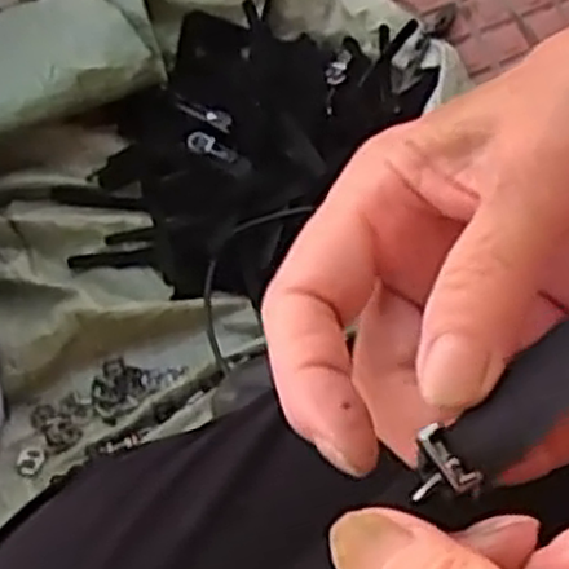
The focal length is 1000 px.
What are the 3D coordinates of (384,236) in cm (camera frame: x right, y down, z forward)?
(2.5, -1.2, 24.7)

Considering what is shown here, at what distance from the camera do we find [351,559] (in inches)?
7.65

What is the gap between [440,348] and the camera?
21.5cm

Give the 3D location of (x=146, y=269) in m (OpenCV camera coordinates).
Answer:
(-0.107, -0.012, 0.800)

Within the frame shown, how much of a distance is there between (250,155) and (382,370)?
1.874 feet

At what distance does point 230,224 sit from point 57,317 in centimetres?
14.7

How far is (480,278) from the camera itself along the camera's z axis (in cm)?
21.4

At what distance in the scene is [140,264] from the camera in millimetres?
804

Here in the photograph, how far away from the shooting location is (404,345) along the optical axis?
0.815 ft

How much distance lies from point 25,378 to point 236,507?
49.0cm

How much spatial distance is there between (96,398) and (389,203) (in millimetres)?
561

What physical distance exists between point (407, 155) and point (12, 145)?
2.124ft

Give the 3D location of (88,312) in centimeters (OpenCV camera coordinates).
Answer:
(-14.6, 2.0, 77.1)

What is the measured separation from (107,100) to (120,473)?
1.752 ft

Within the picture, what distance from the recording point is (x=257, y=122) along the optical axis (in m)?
0.820

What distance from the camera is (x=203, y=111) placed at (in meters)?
0.832

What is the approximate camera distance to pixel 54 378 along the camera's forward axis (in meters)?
0.776

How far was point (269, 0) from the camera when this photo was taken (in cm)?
86.4
